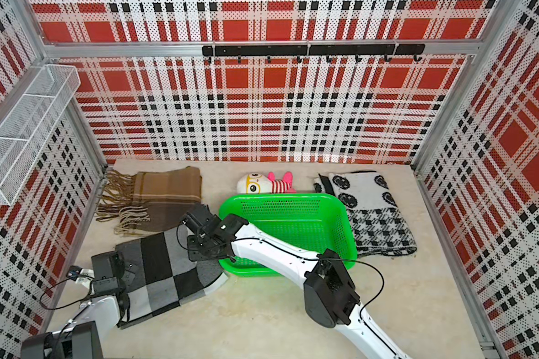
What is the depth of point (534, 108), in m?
0.78
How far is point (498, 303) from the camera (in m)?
0.89
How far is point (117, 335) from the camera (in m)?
0.85
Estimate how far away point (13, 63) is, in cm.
82.1
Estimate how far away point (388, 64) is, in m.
0.99
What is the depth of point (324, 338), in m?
0.85
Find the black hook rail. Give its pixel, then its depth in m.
(296, 51), 0.903 m
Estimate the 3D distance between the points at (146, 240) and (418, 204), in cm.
90.5
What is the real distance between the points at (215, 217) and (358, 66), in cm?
63.1
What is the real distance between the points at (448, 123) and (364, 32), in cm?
43.2
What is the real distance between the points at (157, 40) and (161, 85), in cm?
14.6
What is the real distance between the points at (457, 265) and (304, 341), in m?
0.56
